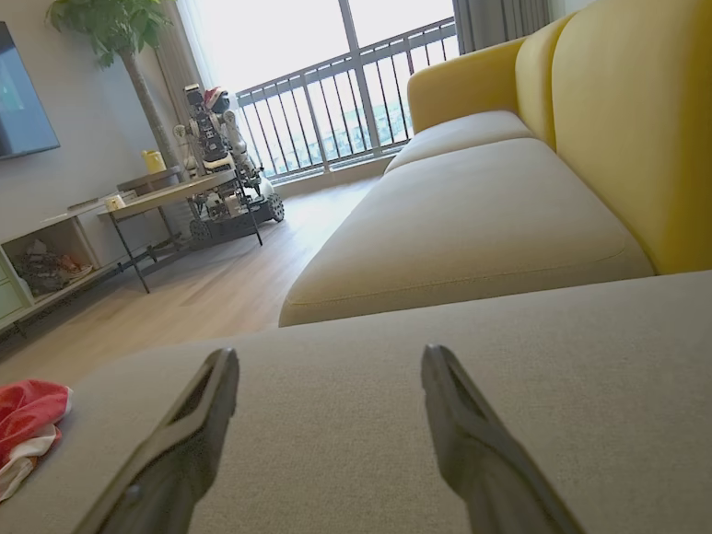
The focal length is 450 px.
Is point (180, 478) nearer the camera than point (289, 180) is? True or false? true
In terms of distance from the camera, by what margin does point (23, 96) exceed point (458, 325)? 7.3 feet
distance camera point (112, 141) 11.0 feet
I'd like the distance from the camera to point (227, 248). 9.6 feet
